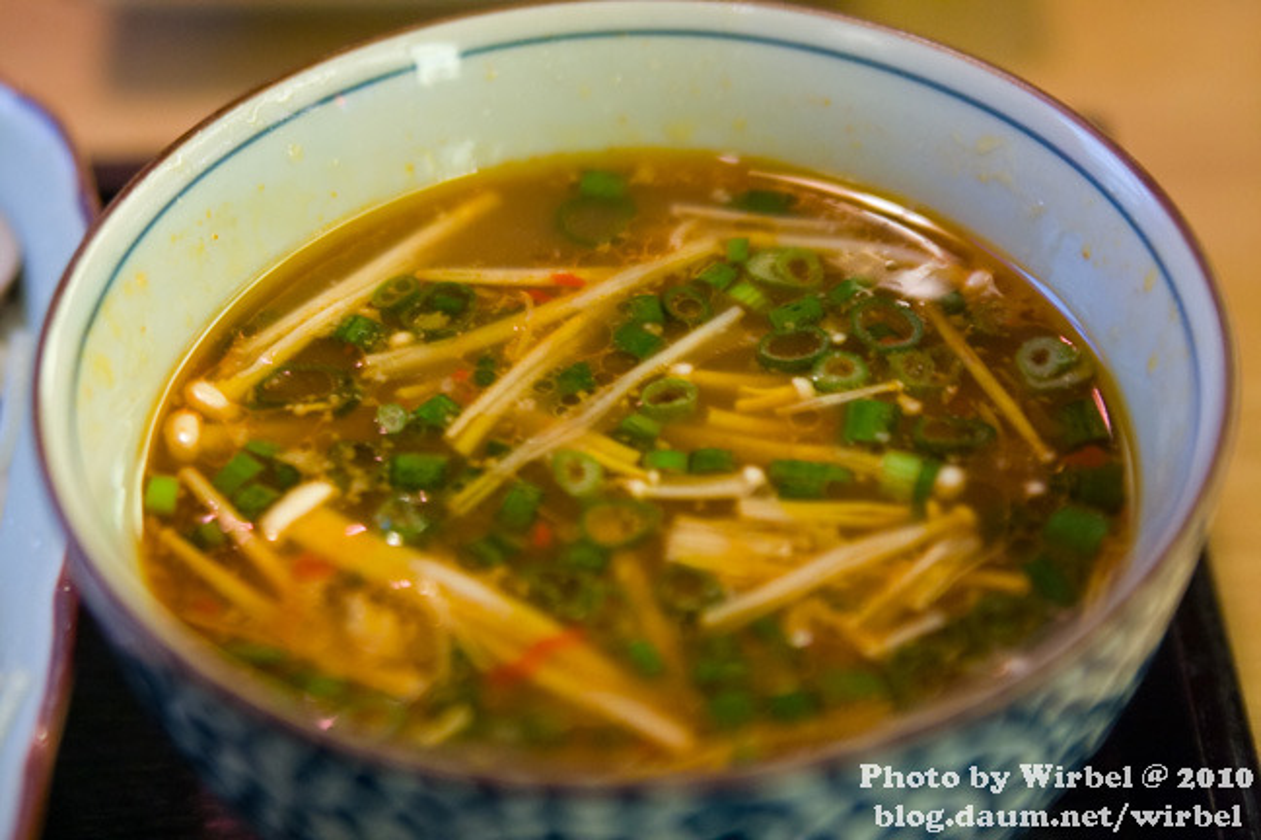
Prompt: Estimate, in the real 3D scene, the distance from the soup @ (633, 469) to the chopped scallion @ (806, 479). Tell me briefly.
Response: Close to 1.9 cm.

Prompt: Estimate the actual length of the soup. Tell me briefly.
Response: It's about 10.7 cm long.

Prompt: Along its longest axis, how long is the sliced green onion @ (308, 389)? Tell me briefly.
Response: Best guess, 1.2 cm.

